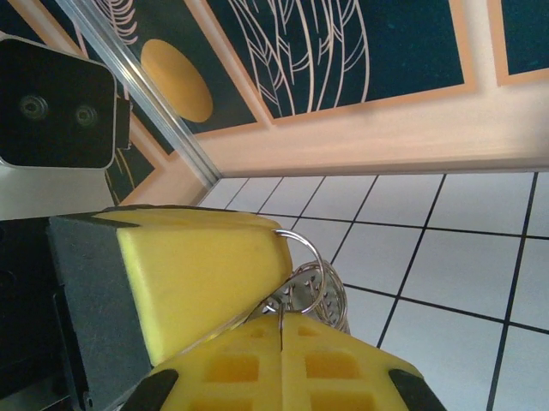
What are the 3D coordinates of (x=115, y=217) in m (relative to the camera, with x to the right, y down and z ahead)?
(-0.046, 0.003, 0.097)

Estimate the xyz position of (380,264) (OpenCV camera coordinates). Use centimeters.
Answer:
(12.9, 6.7, 40.9)

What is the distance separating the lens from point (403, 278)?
0.380 meters

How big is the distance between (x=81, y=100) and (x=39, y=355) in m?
0.090

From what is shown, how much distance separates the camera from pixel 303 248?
494 mm

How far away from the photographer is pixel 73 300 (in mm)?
97

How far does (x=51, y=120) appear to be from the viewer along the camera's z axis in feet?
0.390

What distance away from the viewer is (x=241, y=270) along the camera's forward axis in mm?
84

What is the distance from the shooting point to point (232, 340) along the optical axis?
7.5 cm

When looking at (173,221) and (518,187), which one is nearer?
(173,221)

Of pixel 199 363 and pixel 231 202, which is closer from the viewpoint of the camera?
pixel 199 363

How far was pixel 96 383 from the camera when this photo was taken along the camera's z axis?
0.094 meters

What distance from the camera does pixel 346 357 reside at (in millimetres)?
70

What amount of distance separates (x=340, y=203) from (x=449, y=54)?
9.52 inches

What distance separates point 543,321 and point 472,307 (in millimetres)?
53

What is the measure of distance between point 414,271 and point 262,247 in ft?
1.116

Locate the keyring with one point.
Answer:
(327, 291)

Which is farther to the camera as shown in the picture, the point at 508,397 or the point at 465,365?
the point at 465,365
